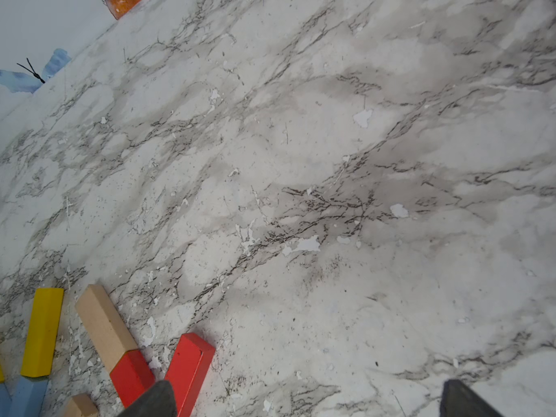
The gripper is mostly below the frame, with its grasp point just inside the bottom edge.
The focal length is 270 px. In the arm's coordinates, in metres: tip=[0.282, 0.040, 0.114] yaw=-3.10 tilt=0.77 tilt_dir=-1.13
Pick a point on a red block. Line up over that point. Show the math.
Red block: at (193, 353)
Where the gripper would land: (356, 354)
Error right in the picture ≈ -0.131 m
Error up in the picture ≈ -0.005 m
Picture right, in the arm's axes = (cos(yaw), sin(yaw)) = (cos(-3.10), sin(-3.10)) = (-0.999, -0.042)
Picture up, in the arm's axes = (-sin(yaw), cos(yaw)) = (0.042, -0.999)
Move = error right × picture right + error up × picture up = -0.131 × (-0.999, -0.042) + (-0.005) × (0.042, -0.999) = (0.131, 0.010) m
Target = tip + move = (0.282, 0.040) + (0.131, 0.010) = (0.413, 0.050) m
Distance to move = √(0.131² + 0.010²) = 0.131 m
Already lined up (within 0.02 m)? 0.131 ≥ 0.02, so no
